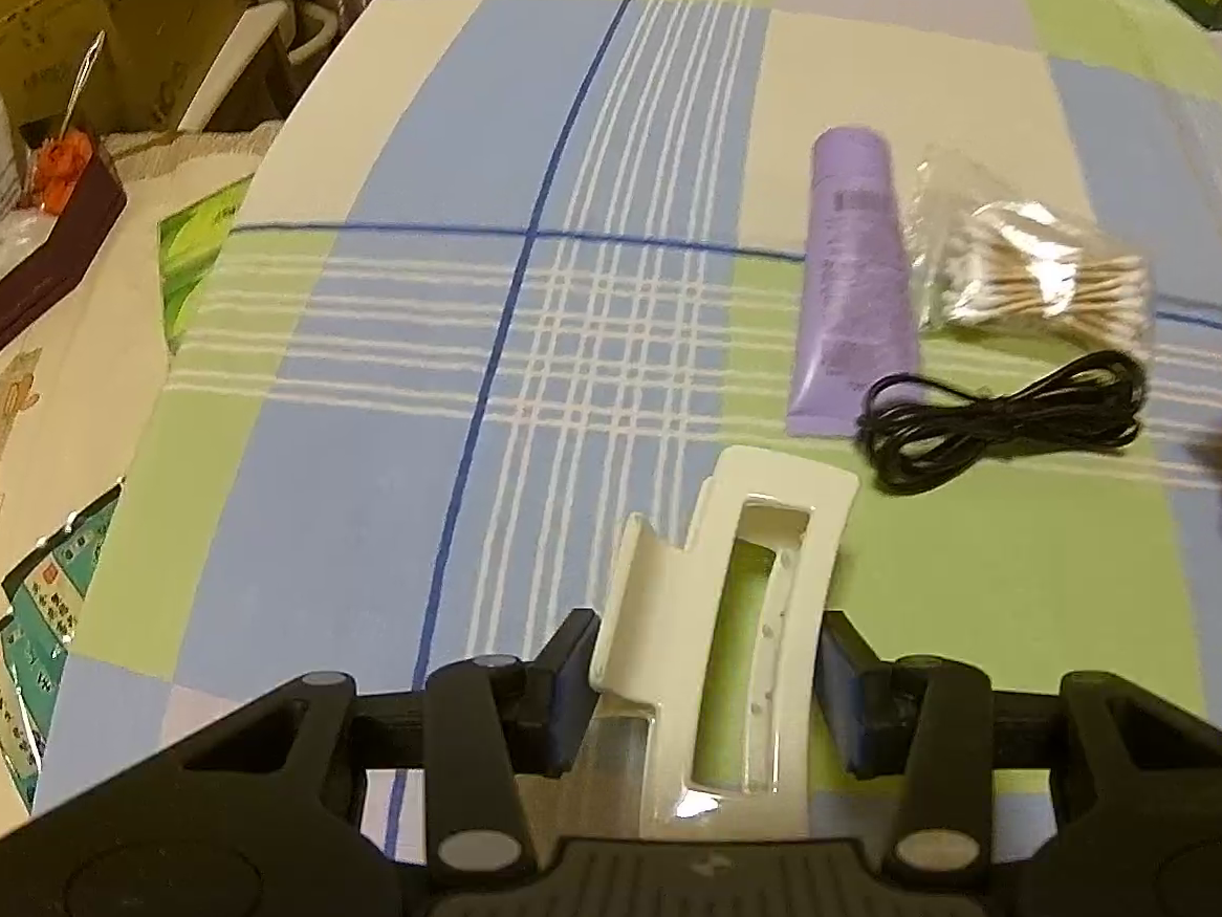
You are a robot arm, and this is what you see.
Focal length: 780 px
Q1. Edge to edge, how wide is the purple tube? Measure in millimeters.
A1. 34mm

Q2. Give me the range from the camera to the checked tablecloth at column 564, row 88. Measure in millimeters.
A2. 293mm

